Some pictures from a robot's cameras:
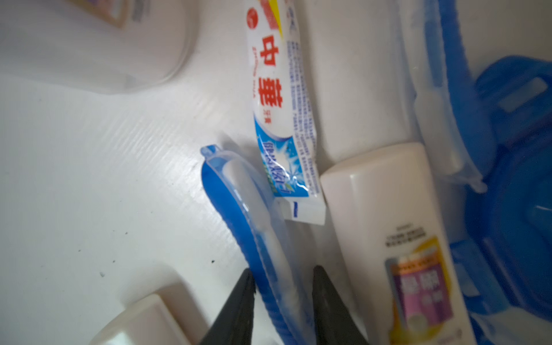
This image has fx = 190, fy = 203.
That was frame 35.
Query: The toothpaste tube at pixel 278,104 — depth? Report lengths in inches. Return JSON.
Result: {"value_in": 3.2}
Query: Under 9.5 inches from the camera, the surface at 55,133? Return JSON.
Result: {"value": true}
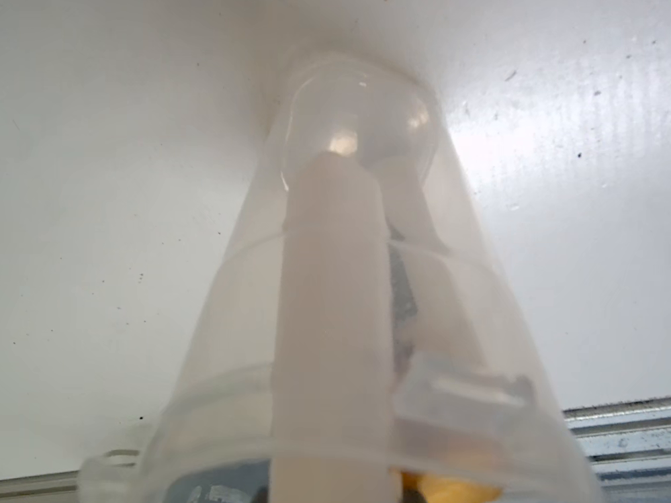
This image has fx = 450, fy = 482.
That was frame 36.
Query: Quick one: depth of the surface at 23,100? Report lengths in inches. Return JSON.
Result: {"value_in": 7.4}
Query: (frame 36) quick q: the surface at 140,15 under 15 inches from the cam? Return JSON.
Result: {"value": true}
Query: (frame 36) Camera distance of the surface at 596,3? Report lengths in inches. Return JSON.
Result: {"value_in": 5.6}
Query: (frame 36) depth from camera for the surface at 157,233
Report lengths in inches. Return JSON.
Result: {"value_in": 8.6}
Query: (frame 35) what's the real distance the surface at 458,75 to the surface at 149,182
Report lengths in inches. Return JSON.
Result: {"value_in": 5.7}
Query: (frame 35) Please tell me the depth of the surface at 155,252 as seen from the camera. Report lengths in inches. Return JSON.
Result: {"value_in": 4.0}
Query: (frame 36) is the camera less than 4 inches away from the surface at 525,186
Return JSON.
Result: {"value": false}
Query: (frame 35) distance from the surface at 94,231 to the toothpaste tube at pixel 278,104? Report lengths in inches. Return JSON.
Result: {"value_in": 4.5}
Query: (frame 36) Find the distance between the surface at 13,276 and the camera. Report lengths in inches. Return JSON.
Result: {"value_in": 9.8}
